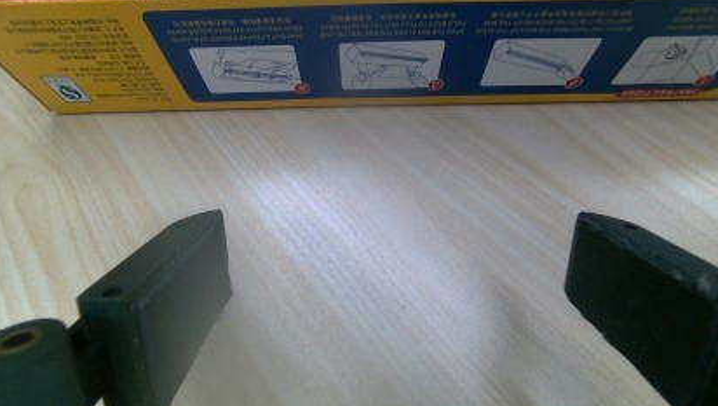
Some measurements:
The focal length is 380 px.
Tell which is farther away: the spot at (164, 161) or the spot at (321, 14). The spot at (164, 161)
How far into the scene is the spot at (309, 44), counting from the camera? 13.2 cm
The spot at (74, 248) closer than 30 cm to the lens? Yes
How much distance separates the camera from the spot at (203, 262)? 7.8 cm
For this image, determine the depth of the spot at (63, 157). 15.2 cm
